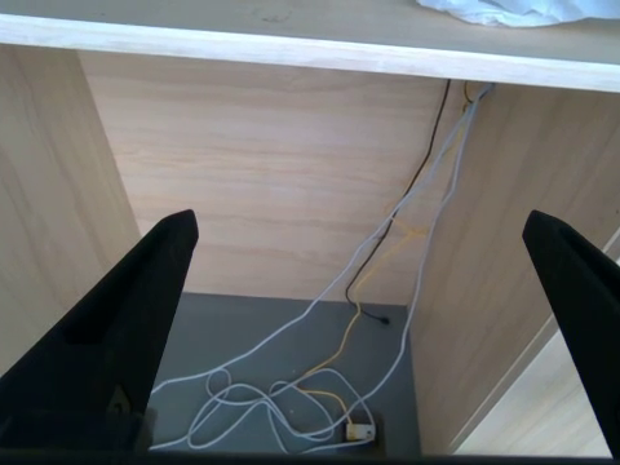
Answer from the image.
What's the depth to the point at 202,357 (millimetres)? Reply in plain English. In this image, the depth of the point at 202,357 is roughly 1207 mm.
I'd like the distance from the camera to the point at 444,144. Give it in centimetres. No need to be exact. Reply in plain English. Measured from the camera, the point at 444,144 is 89 cm away.
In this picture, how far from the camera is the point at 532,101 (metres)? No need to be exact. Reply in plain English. The distance between the lens and the point at 532,101 is 0.62 m.
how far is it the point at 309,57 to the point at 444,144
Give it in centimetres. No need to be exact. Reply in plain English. The distance of the point at 309,57 from the point at 444,144 is about 73 cm.
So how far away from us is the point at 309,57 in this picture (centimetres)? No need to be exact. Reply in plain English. The estimated depth of the point at 309,57 from the camera is 23 cm.
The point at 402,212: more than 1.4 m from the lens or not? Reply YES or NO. NO
